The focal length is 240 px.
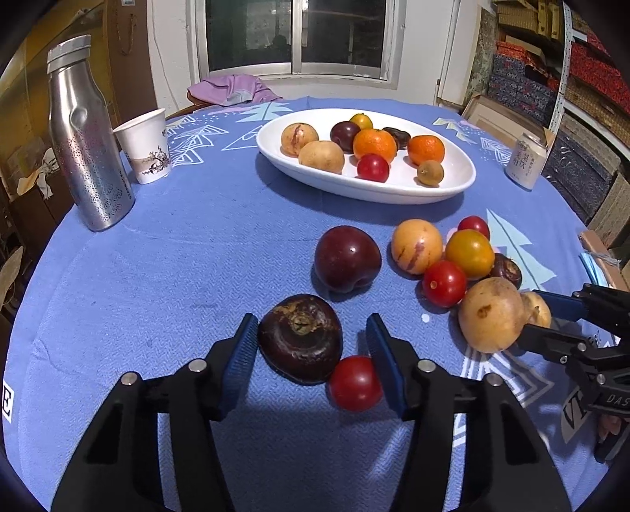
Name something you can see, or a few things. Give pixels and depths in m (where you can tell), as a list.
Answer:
- dark water chestnut [300,338]
- cherry tomato [354,383]: 0.097 m
- blue tablecloth [157,275]: 0.156 m

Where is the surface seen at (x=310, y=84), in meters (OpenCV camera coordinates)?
(-0.005, -0.970, 1.089)

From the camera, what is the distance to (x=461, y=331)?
13.3 cm

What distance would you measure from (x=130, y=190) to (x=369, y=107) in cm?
49.7

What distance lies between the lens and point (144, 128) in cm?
19.8

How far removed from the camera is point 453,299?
131 mm

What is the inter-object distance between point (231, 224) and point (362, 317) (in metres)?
0.128

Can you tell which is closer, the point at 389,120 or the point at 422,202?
the point at 422,202

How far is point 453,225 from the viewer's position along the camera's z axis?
0.664 ft

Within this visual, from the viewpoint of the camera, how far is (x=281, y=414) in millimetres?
103

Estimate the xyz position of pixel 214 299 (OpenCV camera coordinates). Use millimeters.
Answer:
(-62, 26, 146)

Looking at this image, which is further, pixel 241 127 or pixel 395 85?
pixel 395 85

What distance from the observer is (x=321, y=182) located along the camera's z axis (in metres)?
0.188

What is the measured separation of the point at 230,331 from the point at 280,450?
0.073 m

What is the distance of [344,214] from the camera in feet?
0.671

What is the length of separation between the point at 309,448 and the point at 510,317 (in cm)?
12.7

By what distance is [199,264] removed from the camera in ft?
0.541
